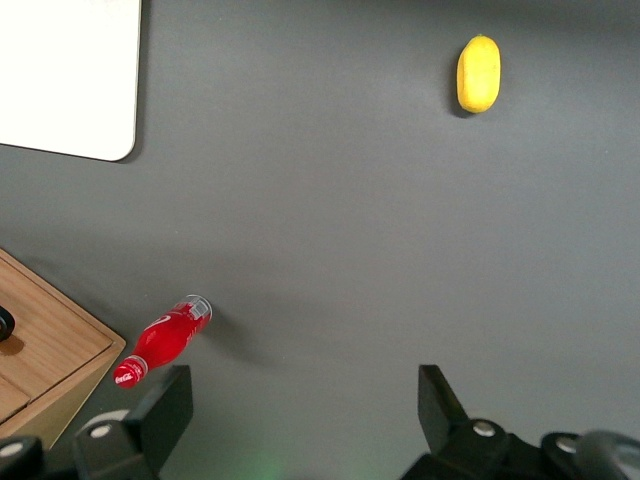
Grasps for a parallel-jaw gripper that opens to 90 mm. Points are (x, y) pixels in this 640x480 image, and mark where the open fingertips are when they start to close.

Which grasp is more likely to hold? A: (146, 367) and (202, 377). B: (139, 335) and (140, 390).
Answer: B

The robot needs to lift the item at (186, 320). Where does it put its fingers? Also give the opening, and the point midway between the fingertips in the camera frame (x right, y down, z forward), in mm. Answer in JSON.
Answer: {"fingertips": [[130, 337], [159, 382]], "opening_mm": 62, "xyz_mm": [-201, 134, 428]}

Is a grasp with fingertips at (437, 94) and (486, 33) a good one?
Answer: No

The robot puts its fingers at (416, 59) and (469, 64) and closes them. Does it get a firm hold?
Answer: No

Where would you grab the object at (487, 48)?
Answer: [[450, 105], [500, 46]]

